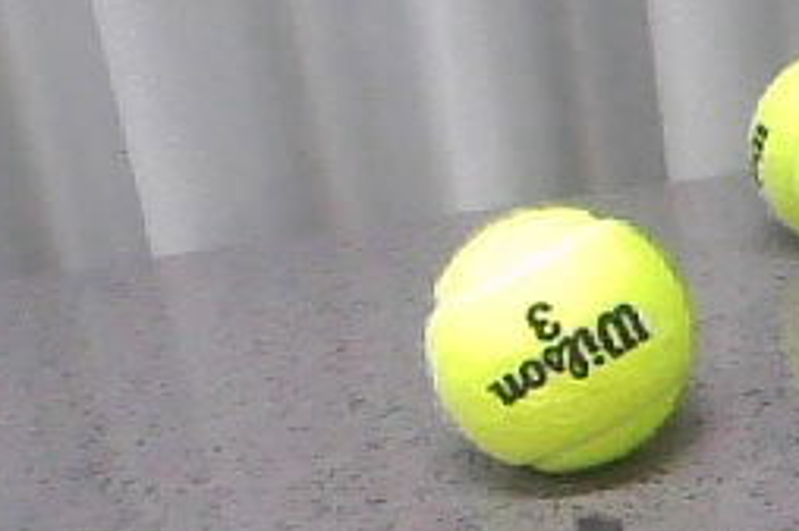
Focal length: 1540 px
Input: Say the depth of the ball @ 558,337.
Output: Approximately 36.6 cm.
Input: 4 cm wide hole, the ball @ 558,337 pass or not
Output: Nope.
